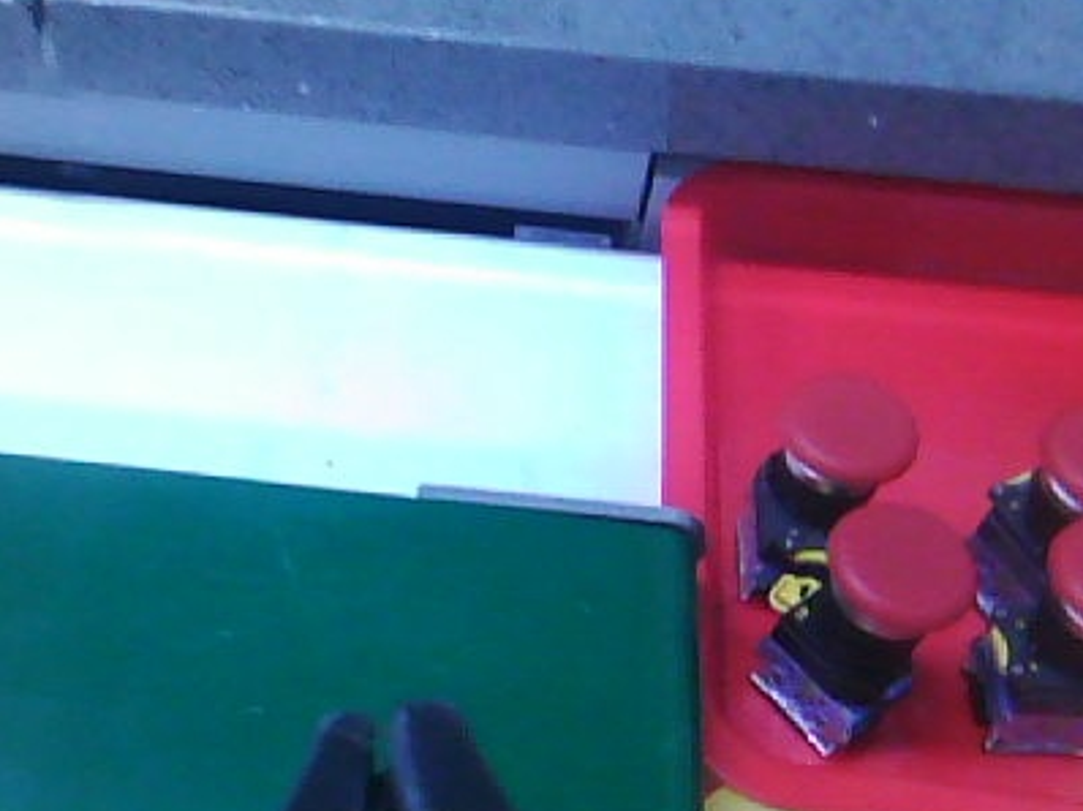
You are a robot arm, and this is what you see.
Planning a pinch grasp: is the red button at (x=899, y=564) narrower than the 2 cm finger gap? Return JSON. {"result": false}
Which one's further back, the red tray or the red button at (x=899, y=564)? Return JSON. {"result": "red tray"}
How far apart, point to point, are the red tray at (x=1002, y=306) and the red button at (x=899, y=564)? Use centimeters. A rough figure will do. Return JSON. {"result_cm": 20}
